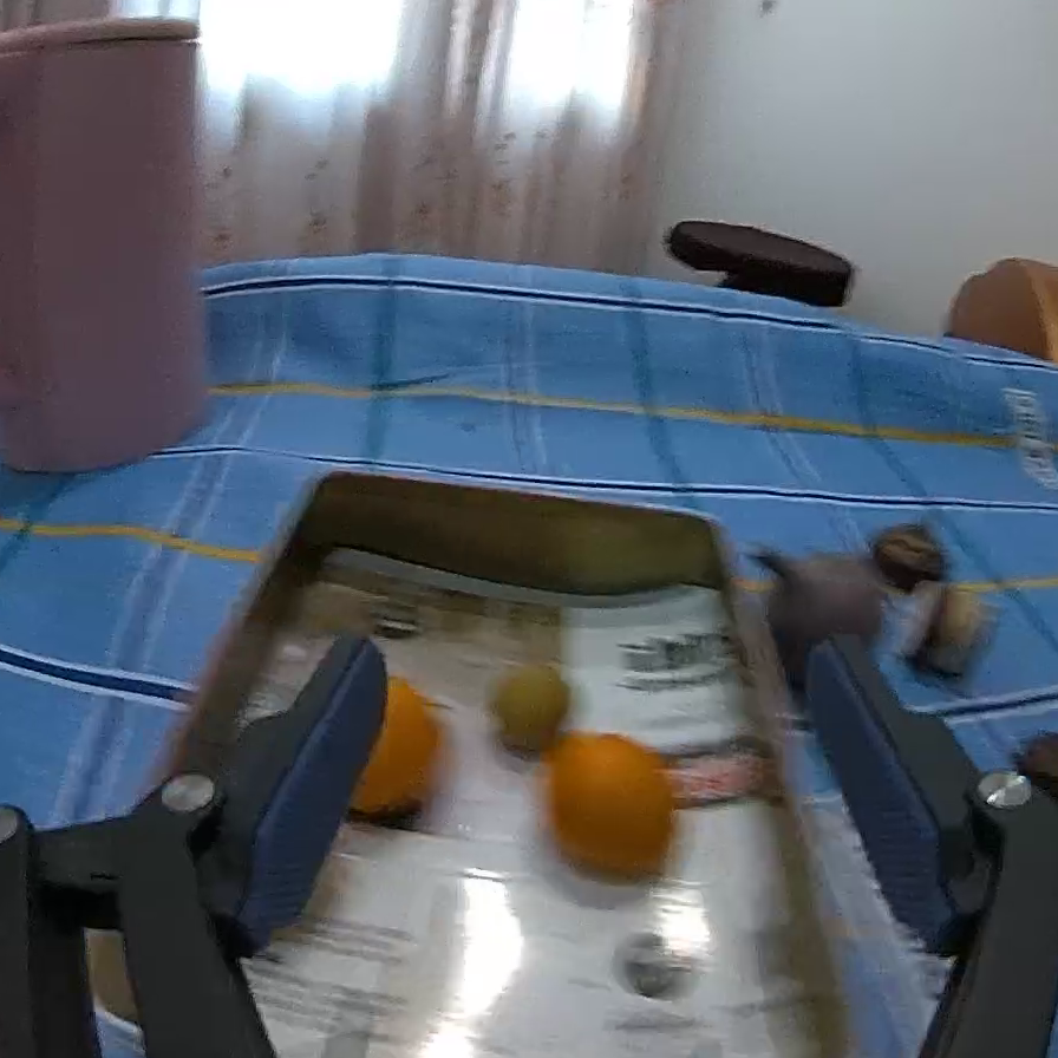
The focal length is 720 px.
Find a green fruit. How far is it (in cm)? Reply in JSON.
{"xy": [533, 698], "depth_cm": 20.3}
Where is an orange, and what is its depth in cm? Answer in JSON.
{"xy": [612, 789], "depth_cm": 16.6}
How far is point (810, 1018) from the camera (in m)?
0.12
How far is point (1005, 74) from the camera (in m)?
1.96
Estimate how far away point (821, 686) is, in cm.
10.9
